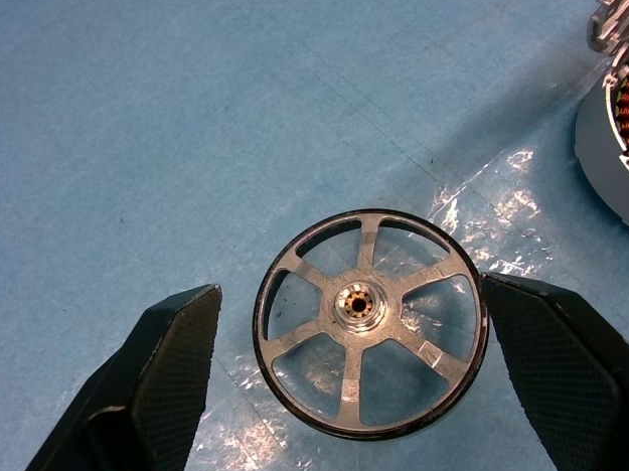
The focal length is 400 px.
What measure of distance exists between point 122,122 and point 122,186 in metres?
0.05

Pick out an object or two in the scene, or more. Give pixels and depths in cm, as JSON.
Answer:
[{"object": "spoked rotor", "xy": [370, 321], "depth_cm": 13.8}]

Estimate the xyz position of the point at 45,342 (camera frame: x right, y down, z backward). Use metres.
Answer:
(-0.124, 0.049, -0.179)

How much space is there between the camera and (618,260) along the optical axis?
5.94 inches

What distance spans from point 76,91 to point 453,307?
0.832 feet

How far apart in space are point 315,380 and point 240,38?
197 mm

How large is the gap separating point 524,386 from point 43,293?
204mm

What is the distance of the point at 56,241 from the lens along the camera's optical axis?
0.20m

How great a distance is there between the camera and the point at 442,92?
191 millimetres

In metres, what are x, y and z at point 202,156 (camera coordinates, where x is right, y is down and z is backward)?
(-0.056, -0.040, -0.200)

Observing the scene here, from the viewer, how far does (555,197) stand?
0.16 meters

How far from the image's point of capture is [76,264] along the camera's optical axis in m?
0.19

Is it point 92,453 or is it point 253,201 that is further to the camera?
point 253,201

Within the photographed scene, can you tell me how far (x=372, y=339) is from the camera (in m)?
0.14

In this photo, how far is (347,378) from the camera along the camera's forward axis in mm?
135

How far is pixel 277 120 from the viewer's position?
20.1cm

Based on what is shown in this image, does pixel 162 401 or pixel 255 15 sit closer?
pixel 162 401
